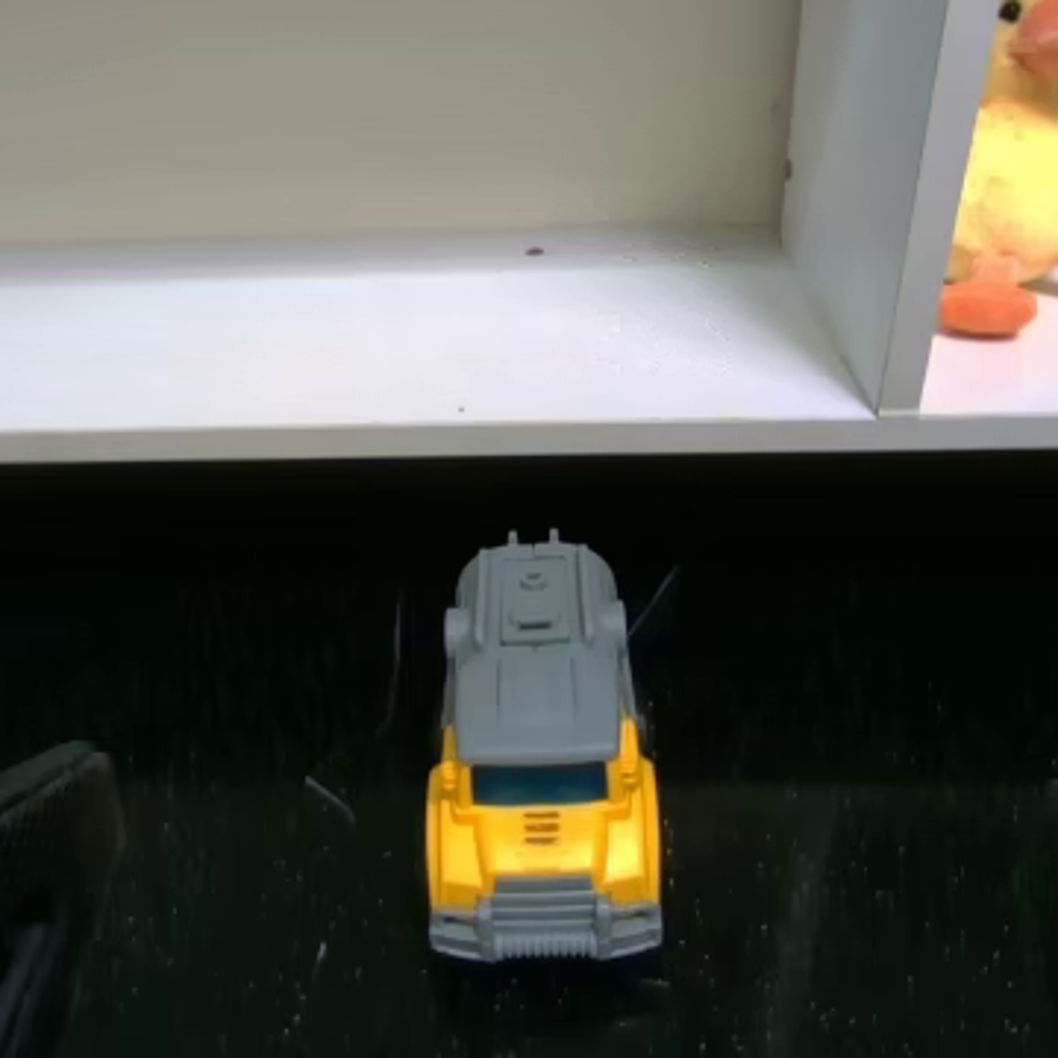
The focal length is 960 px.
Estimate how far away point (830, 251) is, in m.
0.344
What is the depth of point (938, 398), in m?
0.289
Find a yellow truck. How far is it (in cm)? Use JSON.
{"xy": [539, 789], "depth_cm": 22.9}
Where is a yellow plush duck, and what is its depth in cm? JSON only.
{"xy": [1030, 192], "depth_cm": 32.8}
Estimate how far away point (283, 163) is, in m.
0.445
